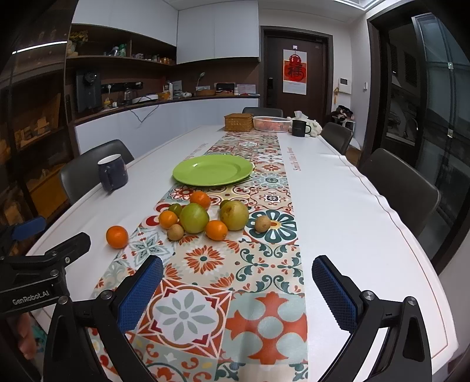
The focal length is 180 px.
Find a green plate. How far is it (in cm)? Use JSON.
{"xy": [206, 170], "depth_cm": 50.9}
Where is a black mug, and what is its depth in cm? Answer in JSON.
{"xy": [111, 167], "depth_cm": 39.9}
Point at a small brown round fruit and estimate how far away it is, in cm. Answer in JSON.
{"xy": [175, 232], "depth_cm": 26.7}
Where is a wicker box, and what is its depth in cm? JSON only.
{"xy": [235, 122], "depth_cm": 101.4}
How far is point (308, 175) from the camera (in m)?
0.499
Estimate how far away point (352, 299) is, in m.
0.062
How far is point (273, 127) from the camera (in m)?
1.033
